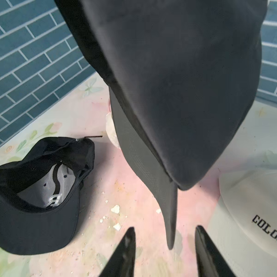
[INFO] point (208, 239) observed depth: 8 centimeters
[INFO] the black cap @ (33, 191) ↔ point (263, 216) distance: 52 centimeters
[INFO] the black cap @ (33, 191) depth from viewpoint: 44 centimeters
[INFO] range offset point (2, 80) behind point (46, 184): 15 centimeters
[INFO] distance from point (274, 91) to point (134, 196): 48 centimeters
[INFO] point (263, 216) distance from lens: 23 centimeters
